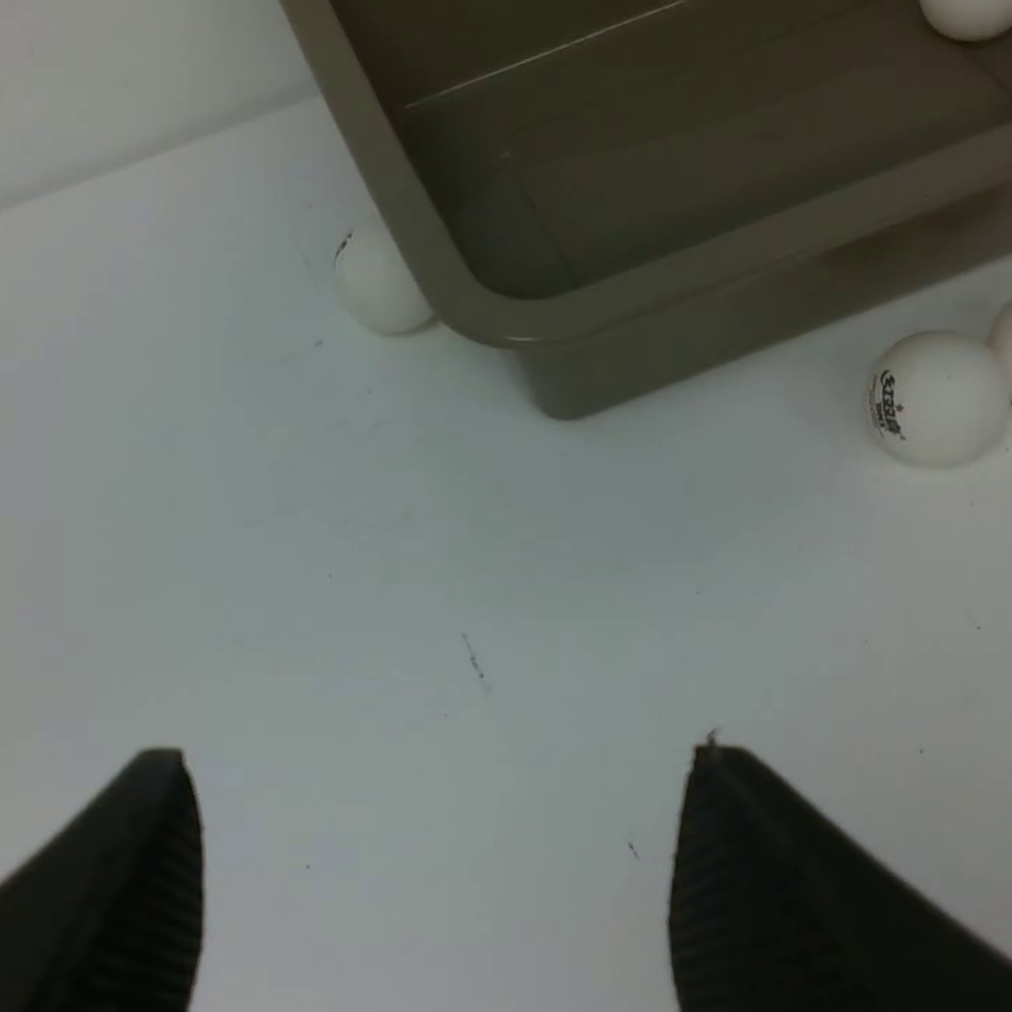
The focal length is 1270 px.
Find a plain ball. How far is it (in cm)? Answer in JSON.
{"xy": [380, 293], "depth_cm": 43.1}
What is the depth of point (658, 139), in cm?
48.1
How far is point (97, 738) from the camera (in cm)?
38.8
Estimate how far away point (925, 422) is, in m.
0.372
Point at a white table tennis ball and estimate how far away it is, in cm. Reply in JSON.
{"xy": [936, 381], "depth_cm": 37.0}
